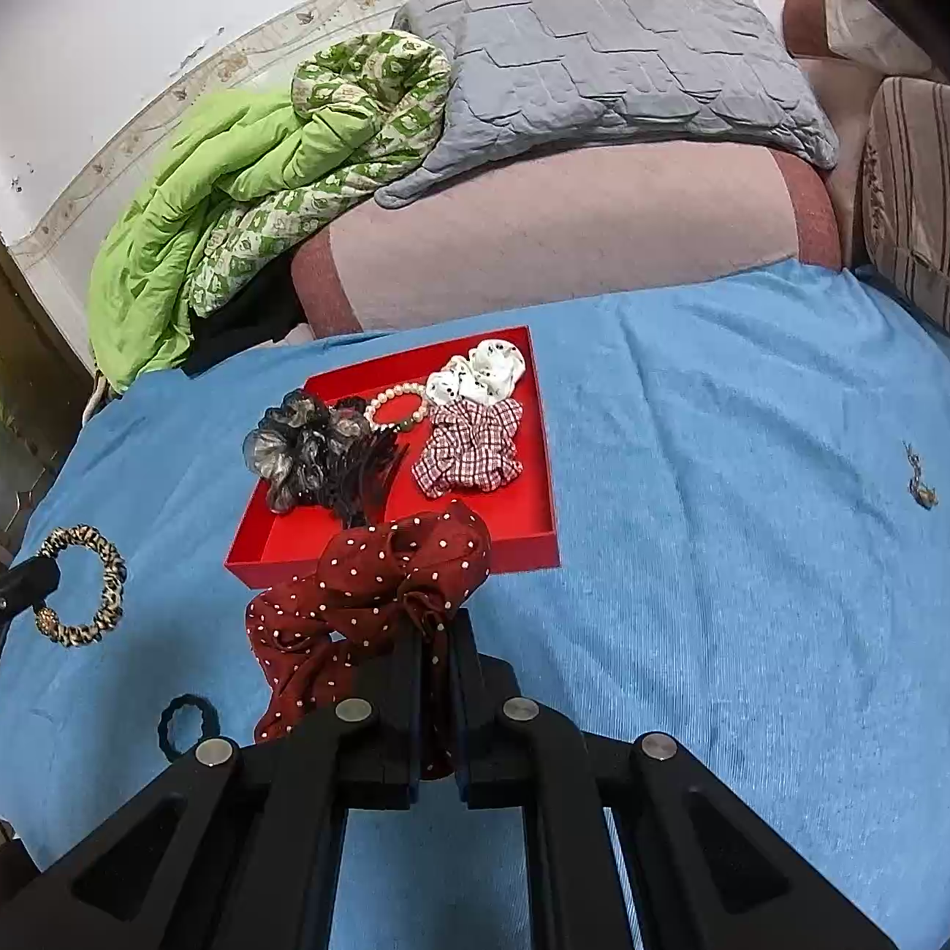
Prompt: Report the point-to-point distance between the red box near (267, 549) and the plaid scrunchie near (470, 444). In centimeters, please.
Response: 18.3 centimeters

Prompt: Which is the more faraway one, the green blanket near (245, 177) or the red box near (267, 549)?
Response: The green blanket

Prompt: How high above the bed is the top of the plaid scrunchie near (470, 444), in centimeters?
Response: 3.3 centimeters

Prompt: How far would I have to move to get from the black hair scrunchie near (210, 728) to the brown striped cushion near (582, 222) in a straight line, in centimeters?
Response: 61.6 centimeters

